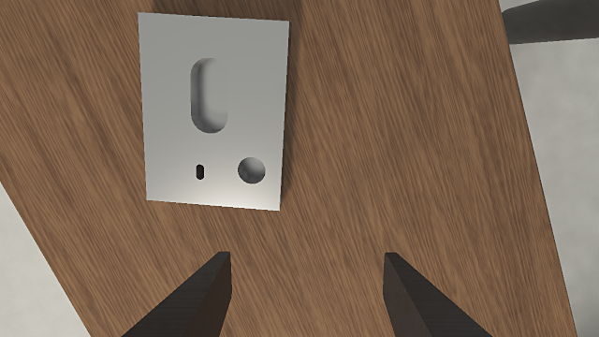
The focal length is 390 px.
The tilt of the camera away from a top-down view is 16°.
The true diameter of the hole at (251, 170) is 3 cm.
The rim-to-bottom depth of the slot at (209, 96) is 2 cm.
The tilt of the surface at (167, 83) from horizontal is 0°.
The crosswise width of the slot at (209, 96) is 3 cm.
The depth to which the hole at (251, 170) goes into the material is 2 cm.
